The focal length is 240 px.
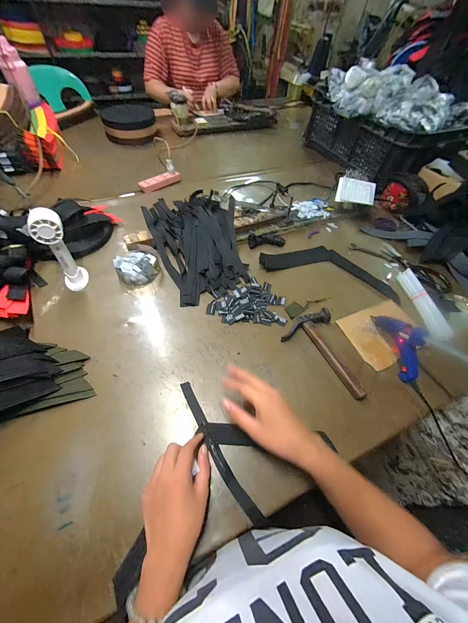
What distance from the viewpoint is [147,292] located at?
557mm

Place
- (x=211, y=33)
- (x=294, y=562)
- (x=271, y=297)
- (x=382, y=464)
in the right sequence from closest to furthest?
(x=294, y=562) → (x=271, y=297) → (x=382, y=464) → (x=211, y=33)

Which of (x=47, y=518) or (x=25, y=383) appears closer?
(x=47, y=518)

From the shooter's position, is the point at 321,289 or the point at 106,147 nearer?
the point at 321,289

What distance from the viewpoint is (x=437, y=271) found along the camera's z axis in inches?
26.63

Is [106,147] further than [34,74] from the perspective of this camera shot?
No

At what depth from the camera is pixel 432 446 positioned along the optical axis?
1.869 feet

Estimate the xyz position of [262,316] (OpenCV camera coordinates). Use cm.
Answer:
(6.3, 1.1, 53.6)

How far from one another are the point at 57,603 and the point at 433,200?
118.0 cm

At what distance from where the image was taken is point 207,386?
443 mm

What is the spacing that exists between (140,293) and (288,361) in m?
0.36

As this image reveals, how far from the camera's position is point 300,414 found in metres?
0.44

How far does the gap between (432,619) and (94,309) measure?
1.991 feet

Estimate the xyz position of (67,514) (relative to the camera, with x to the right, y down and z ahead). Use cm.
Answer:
(-22.5, 27.4, 32.8)

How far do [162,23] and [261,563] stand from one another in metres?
1.95

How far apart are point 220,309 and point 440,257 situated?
0.63 metres

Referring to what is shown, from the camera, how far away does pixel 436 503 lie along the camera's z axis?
24.07 inches

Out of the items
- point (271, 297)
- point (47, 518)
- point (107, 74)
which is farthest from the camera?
point (107, 74)

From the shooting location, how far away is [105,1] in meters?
1.67

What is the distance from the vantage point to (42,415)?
393 millimetres

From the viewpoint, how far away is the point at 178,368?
45.8 cm

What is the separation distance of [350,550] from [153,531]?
216 millimetres

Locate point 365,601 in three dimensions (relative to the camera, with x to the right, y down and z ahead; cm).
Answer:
(10.3, 22.8, 19.1)
